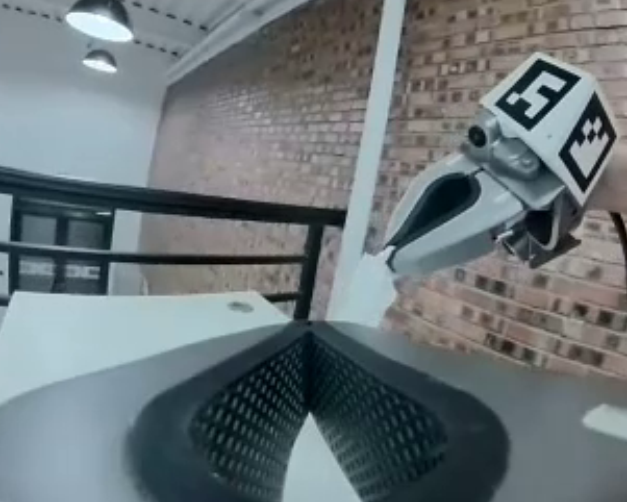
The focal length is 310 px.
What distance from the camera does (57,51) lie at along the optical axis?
3435 mm

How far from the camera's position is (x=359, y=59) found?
1.432 m

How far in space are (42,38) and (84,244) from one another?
147.27 inches

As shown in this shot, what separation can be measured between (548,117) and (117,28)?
8.226 feet

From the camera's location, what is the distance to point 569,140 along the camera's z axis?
0.142 m

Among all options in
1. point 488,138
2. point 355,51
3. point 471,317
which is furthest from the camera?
point 355,51

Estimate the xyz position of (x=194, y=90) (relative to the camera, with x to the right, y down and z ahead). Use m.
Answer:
(-1.593, -2.064, 3.612)

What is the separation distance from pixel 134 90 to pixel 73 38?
1360 mm

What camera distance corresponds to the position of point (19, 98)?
3397 mm

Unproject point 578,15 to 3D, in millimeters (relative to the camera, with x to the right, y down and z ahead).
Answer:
(895, -709, 661)

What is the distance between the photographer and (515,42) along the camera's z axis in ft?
2.760

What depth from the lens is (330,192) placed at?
162.1 centimetres

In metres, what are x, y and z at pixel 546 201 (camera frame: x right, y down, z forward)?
(0.138, -0.023, 0.161)

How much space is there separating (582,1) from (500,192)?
116.6 cm

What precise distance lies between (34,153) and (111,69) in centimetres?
201.5

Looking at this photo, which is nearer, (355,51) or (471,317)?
(471,317)

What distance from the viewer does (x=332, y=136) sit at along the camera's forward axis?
63.10 inches

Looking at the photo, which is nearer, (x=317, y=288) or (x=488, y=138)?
(x=488, y=138)

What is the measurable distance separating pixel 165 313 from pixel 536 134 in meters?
0.714

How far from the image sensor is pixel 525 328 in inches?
36.14

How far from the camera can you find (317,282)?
1.693m

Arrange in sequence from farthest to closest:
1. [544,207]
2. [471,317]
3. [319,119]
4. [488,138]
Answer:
[319,119] → [471,317] → [488,138] → [544,207]

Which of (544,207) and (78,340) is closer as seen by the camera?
(544,207)
